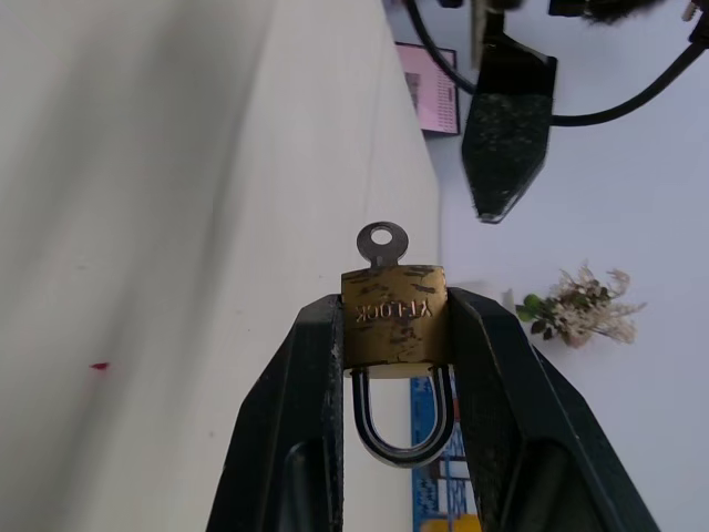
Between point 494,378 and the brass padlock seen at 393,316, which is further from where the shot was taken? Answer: the brass padlock seen at 393,316
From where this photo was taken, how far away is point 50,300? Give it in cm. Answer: 14.2 cm
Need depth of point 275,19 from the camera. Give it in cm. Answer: 31.4 cm
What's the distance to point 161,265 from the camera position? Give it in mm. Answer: 189 mm
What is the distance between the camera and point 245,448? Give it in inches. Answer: 2.4 in
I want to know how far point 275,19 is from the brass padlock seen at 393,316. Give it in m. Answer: 0.299 m
